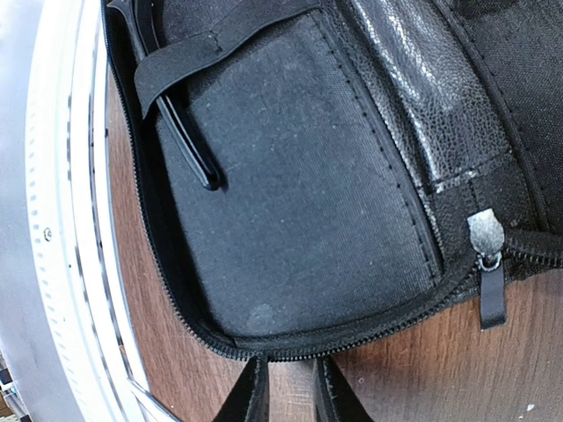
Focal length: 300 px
1. State the distance between the gripper fingertips and the black case at pixel (362, 127).
(A) 3 cm
(B) 5 cm
(C) 8 cm
(C)
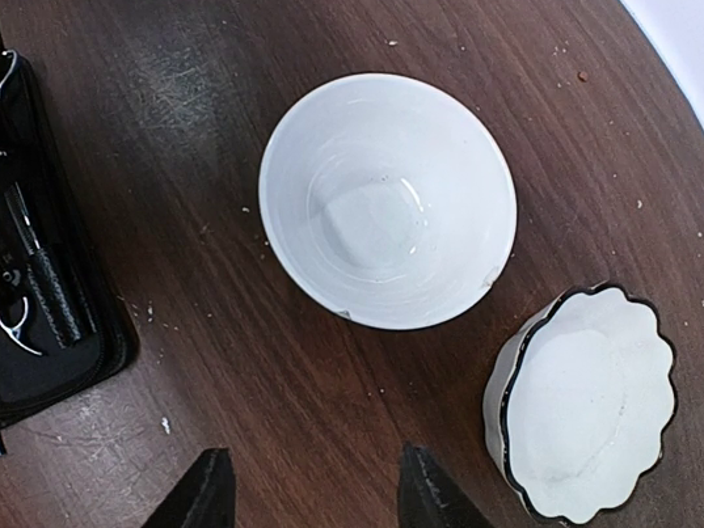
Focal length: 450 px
2. State the distance between the gripper fingertips and the white bowl at pixel (388, 194).
(A) 35 cm
(B) 17 cm
(C) 8 cm
(B)
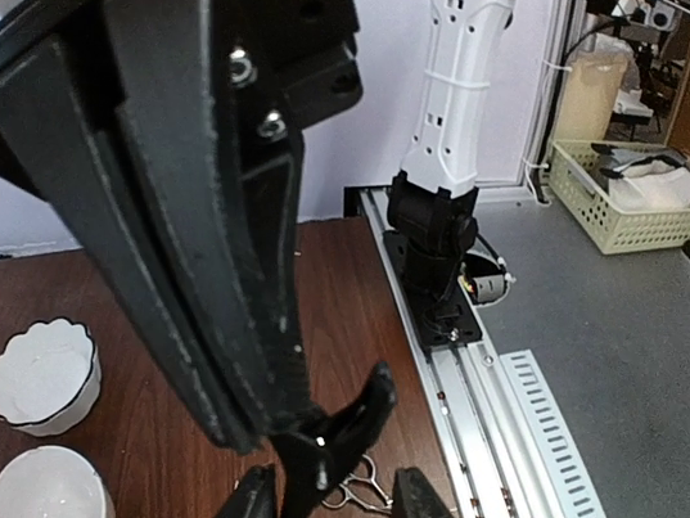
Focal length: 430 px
3. State the distance between the gripper fingertips and the smooth pale bowl at pixel (50, 508).
(A) 35 cm
(B) 69 cm
(A)
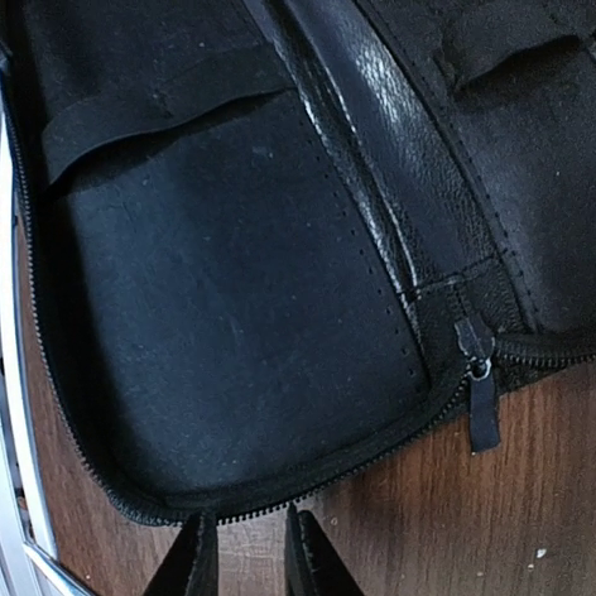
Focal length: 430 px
4. State the distance between the gripper fingertips and the black case at pixel (322, 226).
(A) 8 cm
(B) 2 cm
(C) 14 cm
(D) 4 cm
(A)
